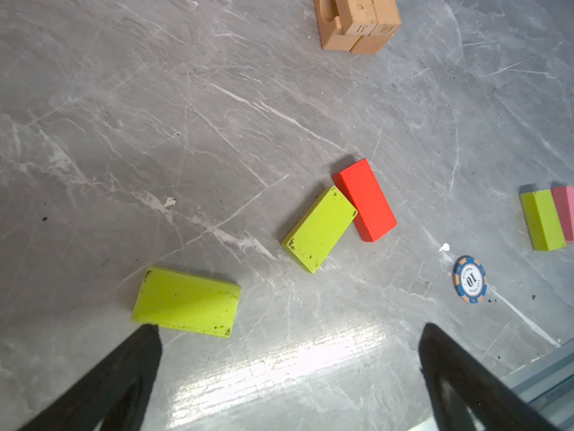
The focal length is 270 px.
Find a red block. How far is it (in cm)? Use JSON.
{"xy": [357, 184], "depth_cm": 22.5}
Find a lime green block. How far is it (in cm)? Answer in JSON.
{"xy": [180, 301], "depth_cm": 16.9}
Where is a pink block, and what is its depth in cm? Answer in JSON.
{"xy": [568, 195], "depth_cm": 31.3}
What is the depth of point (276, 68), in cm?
23.5
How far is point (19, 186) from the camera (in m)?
0.165
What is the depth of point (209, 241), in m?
0.195
